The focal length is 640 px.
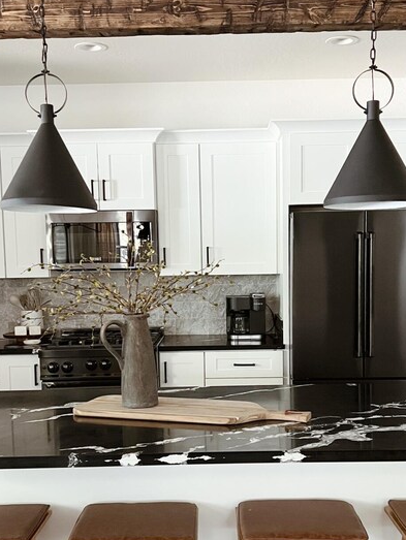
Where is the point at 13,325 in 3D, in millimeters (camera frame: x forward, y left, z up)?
(4858, 1422, -425)

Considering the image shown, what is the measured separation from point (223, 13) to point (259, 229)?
1.70m

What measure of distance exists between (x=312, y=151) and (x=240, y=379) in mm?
1588

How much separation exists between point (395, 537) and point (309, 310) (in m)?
1.99

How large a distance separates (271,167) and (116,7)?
5.58ft

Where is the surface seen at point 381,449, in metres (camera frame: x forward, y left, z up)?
(1.90, -0.54, -0.55)

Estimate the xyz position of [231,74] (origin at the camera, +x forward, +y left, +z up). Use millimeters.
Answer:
(4512, -203, 1341)

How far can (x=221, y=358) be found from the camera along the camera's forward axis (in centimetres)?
427

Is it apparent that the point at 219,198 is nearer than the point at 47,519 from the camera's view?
No

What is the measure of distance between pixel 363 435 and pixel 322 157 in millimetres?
2534

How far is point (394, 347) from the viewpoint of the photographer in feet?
13.4

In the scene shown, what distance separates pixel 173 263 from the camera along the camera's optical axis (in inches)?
178

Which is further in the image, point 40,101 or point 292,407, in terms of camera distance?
point 40,101

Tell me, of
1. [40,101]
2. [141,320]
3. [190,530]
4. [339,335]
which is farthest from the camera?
[40,101]

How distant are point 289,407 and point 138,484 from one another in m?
0.64

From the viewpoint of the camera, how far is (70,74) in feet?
14.6

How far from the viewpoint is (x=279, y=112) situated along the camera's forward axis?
4712 mm

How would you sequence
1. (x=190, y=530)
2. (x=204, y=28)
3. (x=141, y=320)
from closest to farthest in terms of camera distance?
(x=190, y=530) < (x=141, y=320) < (x=204, y=28)

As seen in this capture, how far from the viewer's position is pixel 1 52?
3.95 metres

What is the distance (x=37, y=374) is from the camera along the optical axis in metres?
4.31

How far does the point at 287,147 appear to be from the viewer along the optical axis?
4238 mm

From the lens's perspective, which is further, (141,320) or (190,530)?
(141,320)

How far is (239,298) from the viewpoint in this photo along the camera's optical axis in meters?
4.53
